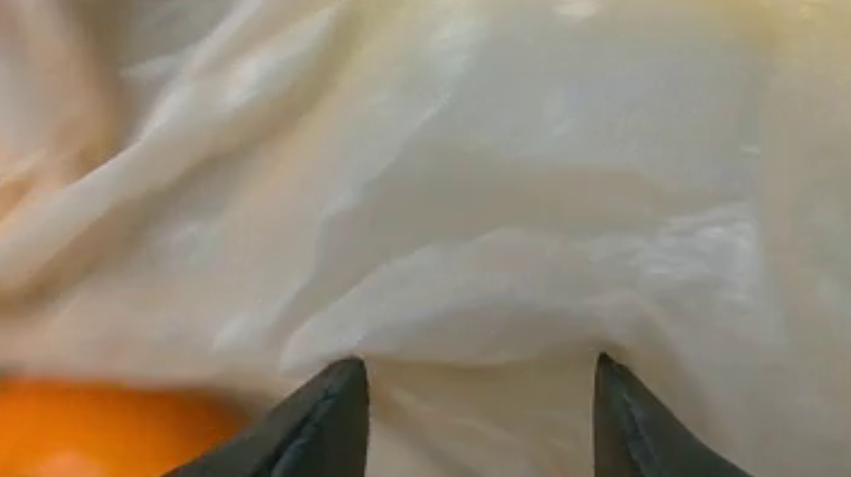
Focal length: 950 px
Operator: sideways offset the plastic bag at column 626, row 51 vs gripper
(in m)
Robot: 0.026 m to the right
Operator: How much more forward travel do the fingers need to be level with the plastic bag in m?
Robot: 0.056 m
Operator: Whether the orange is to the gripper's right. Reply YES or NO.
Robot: NO
